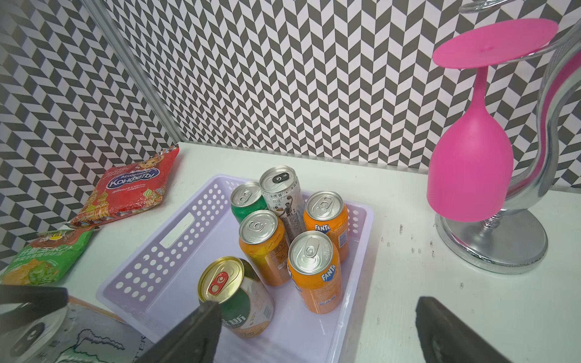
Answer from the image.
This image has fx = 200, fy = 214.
**Question:** I need to know whether the lavender basket @ (148, 291) is less than 60 centimetres from the hand's fingertips. (yes/no)
**Answer:** Yes.

**Question:** Is the gripper to the left of the green-and-gold can @ (231, 285) in the image? (yes/no)
**Answer:** No.

**Question:** How far does the green can @ (247, 199) sit to either side of the jaws? Round it. Say it as you would aloud.
**Answer:** Ten centimetres left.

**Question:** If we only count the gripper's forward direction, how far is the green-and-gold can @ (231, 285) from the fingertips? Round it. Say it as you would aloud.
**Answer:** Ten centimetres.

